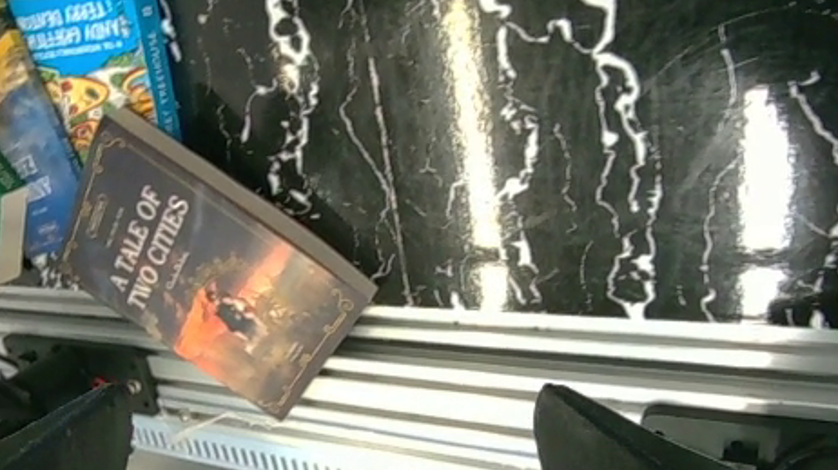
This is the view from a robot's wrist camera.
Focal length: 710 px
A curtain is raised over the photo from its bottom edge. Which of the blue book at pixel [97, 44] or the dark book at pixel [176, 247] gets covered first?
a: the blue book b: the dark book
b
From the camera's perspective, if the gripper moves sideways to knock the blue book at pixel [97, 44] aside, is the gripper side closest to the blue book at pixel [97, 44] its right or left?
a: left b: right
a
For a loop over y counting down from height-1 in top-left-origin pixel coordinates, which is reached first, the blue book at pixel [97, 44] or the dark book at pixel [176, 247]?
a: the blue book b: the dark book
b
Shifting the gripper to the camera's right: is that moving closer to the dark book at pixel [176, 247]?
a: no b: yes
a
